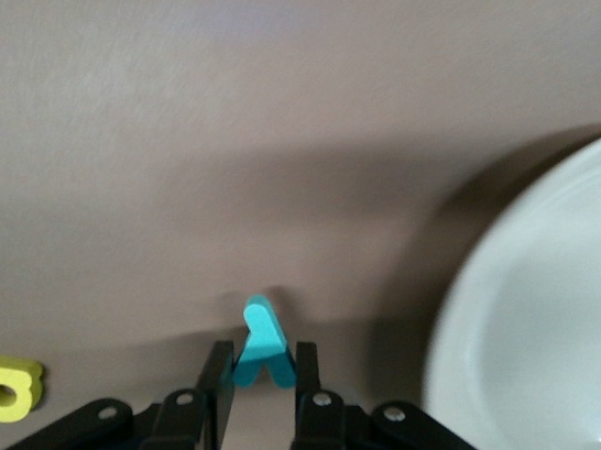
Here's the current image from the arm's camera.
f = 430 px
[request] Looking at this photo, what's the depth of the spot at [532, 414]? Measure in centimeters. Just the number.
[reply] 17.9
[request] Of the spot at [370, 145] and the spot at [219, 414], which sits deeper in the scene?
[reply] spot at [370, 145]
[request] Give me the depth of the spot at [580, 37]. Measure in centimeters. Just the number.
[reply] 15.0
[request] If I'm looking through this camera, how far away is the spot at [39, 88]? Measure in centimeters. Just the number.
[reply] 15.2
[request] Could you estimate how far the spot at [516, 409] is from the camera? Measure in centimeters. Just the number.
[reply] 17.8
[request] Find the depth of the spot at [211, 251]. Measure in centimeters. Just the number.
[reply] 16.7
[request] Distance from the spot at [516, 409] to the spot at [211, 251]? Measure in centimeters. Just the number.
[reply] 14.1
[request] The spot at [532, 414] and the spot at [39, 88]: distance? Measure in centimeters. Just the number.
[reply] 23.3
